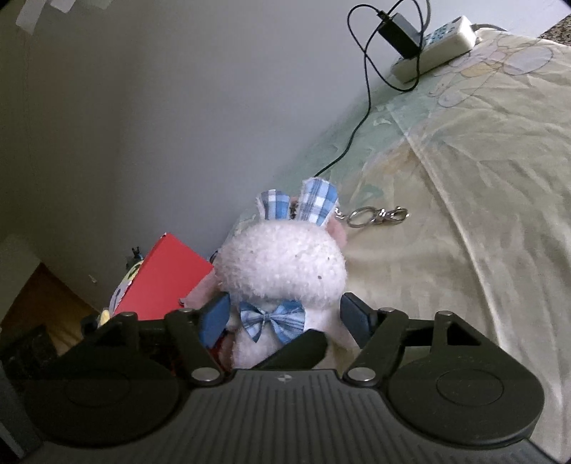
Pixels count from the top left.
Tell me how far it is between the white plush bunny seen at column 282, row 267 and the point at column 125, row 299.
They're about 16.5cm apart.
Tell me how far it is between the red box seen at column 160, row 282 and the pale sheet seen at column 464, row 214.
They're about 25.3cm apart.
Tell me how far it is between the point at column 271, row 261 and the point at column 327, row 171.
They're about 30.5cm apart.
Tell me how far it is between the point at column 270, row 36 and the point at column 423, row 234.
They're about 51.9cm apart.
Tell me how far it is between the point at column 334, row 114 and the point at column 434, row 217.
They're about 46.3cm apart.
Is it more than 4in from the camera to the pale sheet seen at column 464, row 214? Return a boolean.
true
